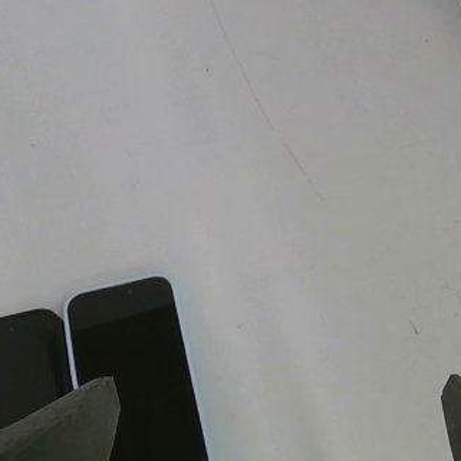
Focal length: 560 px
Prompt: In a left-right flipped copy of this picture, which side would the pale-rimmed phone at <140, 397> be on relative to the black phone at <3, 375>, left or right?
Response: left

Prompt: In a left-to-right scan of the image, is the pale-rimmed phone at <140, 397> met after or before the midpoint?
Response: before

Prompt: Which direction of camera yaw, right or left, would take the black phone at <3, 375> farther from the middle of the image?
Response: right

